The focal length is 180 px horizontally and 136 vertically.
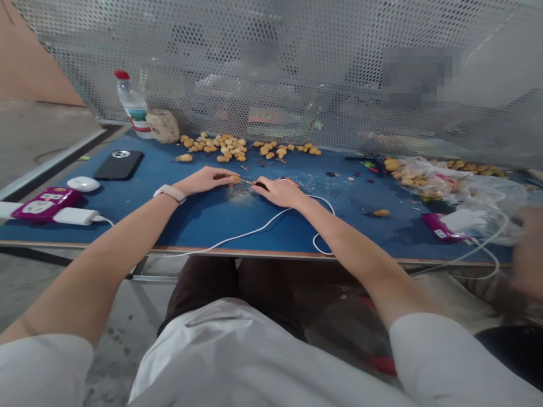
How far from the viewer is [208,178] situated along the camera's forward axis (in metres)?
0.418

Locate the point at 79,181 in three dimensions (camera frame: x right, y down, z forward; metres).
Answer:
(-0.444, -0.068, 0.368)

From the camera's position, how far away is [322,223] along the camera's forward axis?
0.392m

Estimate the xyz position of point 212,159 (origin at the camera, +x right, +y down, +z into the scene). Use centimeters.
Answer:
(-19.3, -18.7, 55.7)

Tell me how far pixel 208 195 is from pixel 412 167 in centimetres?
71.1

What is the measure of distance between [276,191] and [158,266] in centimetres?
108.6

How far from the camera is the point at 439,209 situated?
0.591m

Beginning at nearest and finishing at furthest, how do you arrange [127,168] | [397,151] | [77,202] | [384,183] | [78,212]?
[78,212] → [77,202] → [127,168] → [384,183] → [397,151]

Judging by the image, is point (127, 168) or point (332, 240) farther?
point (127, 168)

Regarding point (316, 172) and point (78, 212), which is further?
point (316, 172)

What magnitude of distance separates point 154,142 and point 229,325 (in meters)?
0.745

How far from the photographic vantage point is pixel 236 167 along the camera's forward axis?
1.800ft

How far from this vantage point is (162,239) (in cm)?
33.7

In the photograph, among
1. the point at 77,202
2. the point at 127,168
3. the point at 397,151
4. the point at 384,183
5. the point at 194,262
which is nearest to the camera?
the point at 77,202

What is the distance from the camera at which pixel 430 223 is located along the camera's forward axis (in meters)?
0.524

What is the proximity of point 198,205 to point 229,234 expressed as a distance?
128 mm

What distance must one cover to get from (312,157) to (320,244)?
45.3 cm

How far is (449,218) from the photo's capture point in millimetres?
497

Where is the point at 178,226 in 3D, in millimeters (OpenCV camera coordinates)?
(-203, 65, 366)

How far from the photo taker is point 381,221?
0.504 metres

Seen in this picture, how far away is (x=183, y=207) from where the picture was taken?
0.402 meters

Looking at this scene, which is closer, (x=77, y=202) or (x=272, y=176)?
(x=77, y=202)

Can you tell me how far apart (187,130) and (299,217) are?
1.935ft
